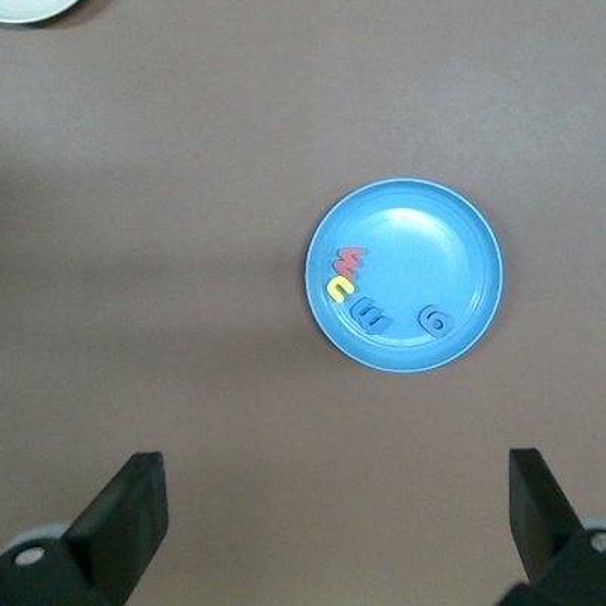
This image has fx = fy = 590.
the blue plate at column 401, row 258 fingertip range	442 mm
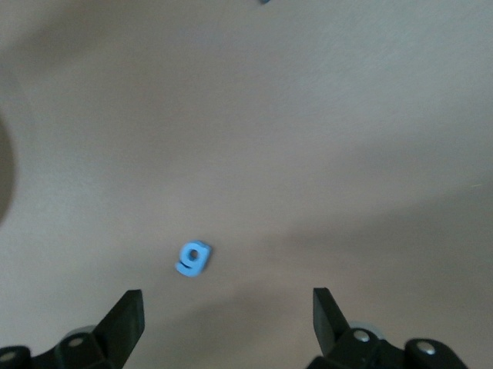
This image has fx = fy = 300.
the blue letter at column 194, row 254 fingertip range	121 mm
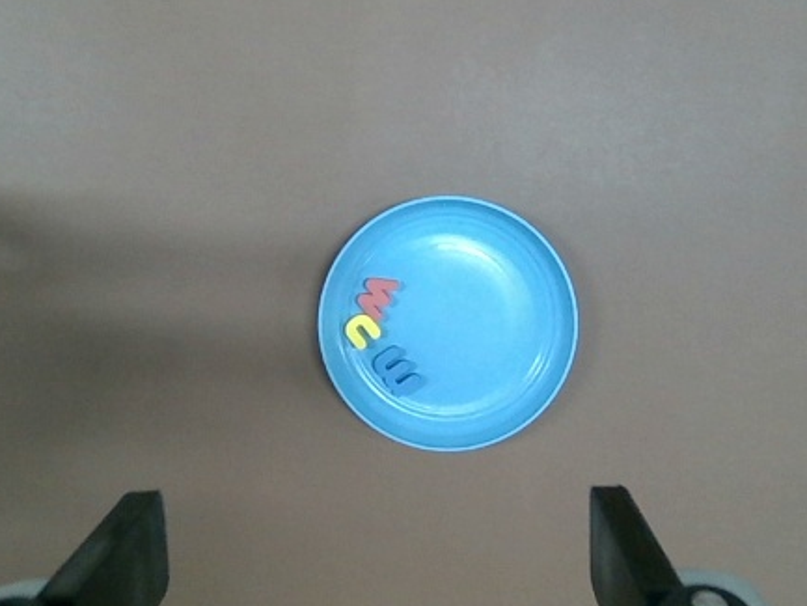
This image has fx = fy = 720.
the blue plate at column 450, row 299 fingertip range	403 mm
